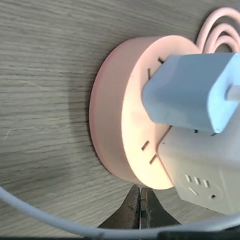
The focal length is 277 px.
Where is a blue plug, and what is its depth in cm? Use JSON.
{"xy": [193, 93], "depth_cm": 13.3}
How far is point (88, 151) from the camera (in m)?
0.169
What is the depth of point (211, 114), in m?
0.133
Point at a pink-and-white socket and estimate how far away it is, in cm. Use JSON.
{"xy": [114, 110], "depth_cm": 14.9}
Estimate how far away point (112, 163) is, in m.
0.170
